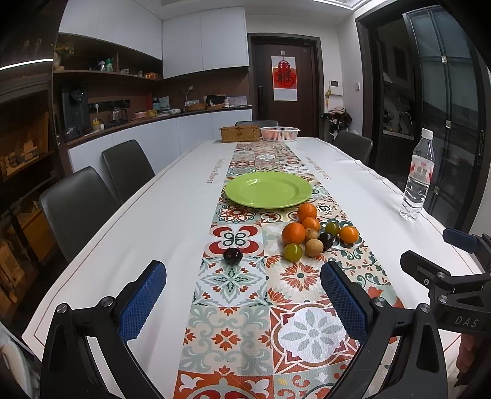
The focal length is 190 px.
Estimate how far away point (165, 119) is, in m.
1.684
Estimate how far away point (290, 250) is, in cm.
27.2
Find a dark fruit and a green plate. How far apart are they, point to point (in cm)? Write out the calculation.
Dark fruit: pixel (232, 255), depth ≈ 27.2 cm
Green plate: pixel (266, 190), depth ≈ 49.2 cm
Difference in the image plane ≈ 14.0 cm
Depth difference = 49.2 - 27.2 = 22.0 cm
Total distance = sqrt(difference in the image plane^2 + depth difference^2) = sqrt(14.0^2 + 22.0^2) = 26.1 cm
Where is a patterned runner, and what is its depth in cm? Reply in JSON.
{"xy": [264, 333], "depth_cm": 18.0}
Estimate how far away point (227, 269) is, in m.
0.272
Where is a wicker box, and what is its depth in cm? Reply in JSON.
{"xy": [234, 133], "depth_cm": 116.5}
